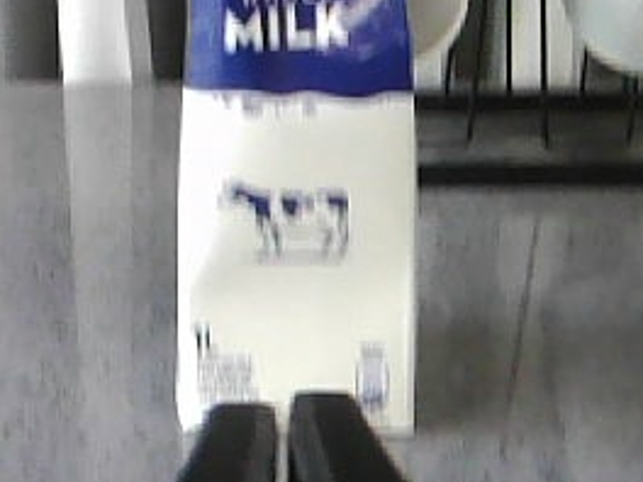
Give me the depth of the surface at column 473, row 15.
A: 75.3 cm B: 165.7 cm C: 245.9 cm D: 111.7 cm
A
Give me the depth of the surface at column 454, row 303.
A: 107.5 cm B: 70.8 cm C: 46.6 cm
C
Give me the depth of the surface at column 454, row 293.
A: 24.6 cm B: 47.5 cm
B
